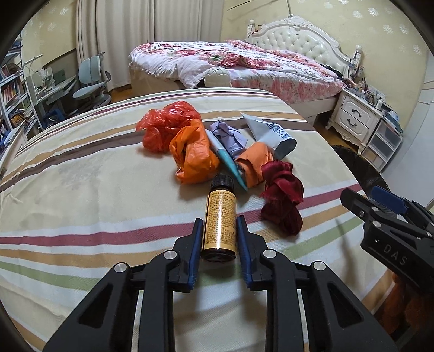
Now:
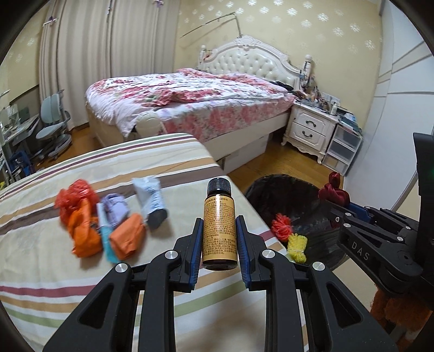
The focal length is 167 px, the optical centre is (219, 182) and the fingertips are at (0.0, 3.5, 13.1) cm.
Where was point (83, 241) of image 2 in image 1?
[201, 160]
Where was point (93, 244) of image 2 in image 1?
[213, 167]
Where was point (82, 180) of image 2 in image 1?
[185, 102]
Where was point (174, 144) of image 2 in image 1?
[259, 97]
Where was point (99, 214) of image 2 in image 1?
[211, 138]
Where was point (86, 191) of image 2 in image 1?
[193, 113]
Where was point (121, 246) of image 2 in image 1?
[257, 171]
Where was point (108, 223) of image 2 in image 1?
[224, 148]
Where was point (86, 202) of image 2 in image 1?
[197, 121]
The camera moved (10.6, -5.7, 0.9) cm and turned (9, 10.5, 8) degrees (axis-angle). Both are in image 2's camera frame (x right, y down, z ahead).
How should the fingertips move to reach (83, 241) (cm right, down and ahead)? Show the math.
Same point in image 1: (201, 160)
Lens distortion: too large to triangulate
Estimated depth ≈ 12.6 cm
Right of the camera ≈ -14.6 cm
Down from the camera ≈ 6.3 cm
From the fingertips = (right, down, depth) - fingertips = (-14.6, 6.3, 12.6) - (0.0, 3.5, 13.1) = (-14.6, 2.8, -0.5) cm
Between the fingers? no
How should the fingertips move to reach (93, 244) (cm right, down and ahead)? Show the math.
Same point in image 1: (213, 167)
Lens distortion: too large to triangulate
Estimated depth ≈ 13.4 cm
Right of the camera ≈ -13.7 cm
Down from the camera ≈ 6.9 cm
From the fingertips = (right, down, depth) - fingertips = (-13.7, 6.9, 13.4) - (0.0, 3.5, 13.1) = (-13.7, 3.4, 0.3) cm
Between the fingers? no
